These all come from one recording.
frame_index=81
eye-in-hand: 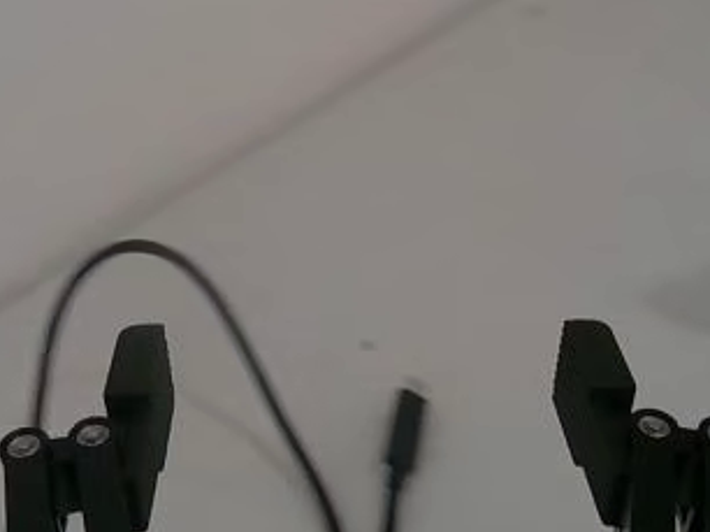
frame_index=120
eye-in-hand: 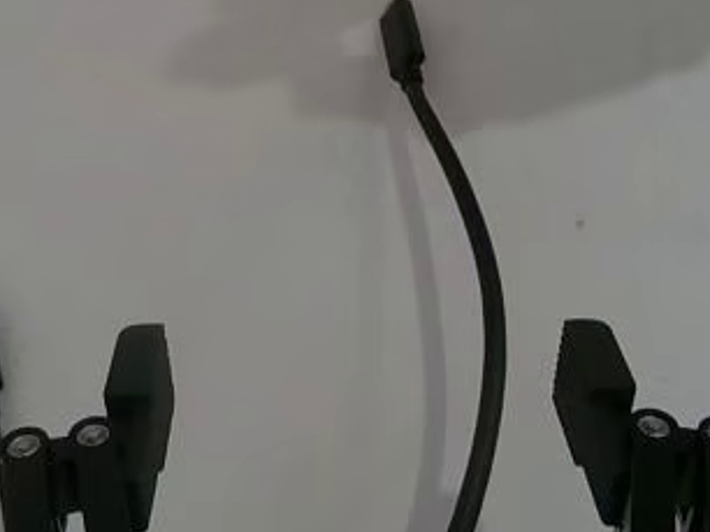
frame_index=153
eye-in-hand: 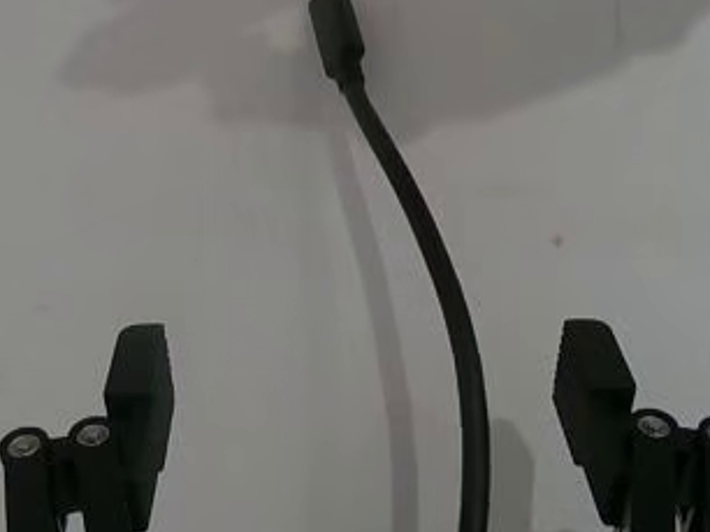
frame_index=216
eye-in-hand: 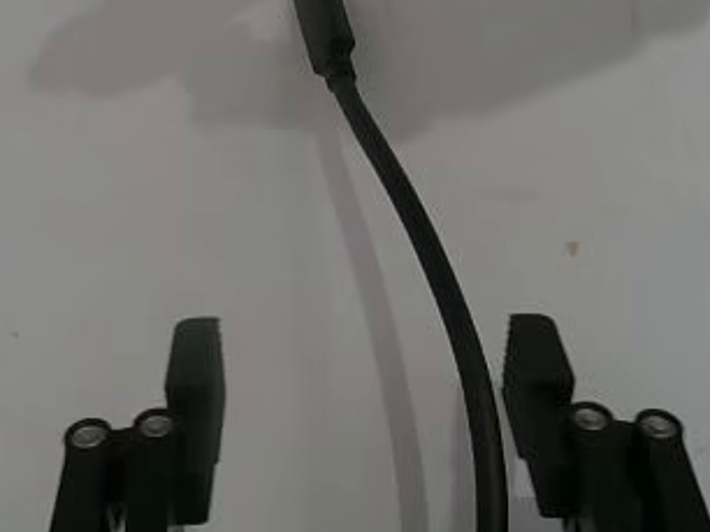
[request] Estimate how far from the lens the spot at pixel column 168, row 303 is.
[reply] 243mm
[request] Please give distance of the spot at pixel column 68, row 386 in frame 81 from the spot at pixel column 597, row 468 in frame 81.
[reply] 343mm
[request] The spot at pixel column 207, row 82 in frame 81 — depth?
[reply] 503mm
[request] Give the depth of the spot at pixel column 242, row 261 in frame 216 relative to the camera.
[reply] 243mm
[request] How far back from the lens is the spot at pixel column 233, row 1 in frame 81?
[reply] 495mm
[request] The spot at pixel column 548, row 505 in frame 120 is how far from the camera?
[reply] 257mm
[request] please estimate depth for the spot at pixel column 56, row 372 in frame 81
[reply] 454mm
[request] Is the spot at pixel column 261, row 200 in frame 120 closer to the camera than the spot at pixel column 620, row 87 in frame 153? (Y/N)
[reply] N
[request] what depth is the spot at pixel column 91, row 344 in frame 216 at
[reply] 243mm
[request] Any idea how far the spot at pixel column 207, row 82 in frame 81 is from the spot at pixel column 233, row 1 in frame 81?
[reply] 47mm
